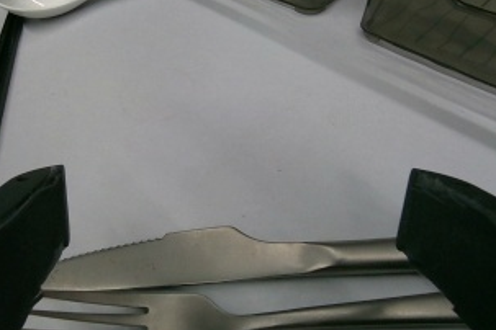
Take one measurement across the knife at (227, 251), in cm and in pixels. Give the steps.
Real span ≈ 1.9 cm
Endpoints: (226, 228), (229, 280)
Span in pixels = √((229 - 226)² + (280 - 228)²) = 52 px
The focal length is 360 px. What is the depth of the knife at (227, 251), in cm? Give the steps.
Distance from the camera = focal length · real span / span in pixels = 360 · 1.9 / 52 = 13.2 cm
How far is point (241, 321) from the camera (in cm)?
11.2
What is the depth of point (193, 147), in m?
0.159
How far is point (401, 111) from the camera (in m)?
0.156
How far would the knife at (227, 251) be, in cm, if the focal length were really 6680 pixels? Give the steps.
Distance from the camera = focal length · real span / span in pixels = 6680 · 1.9 / 52 = 244.1 cm
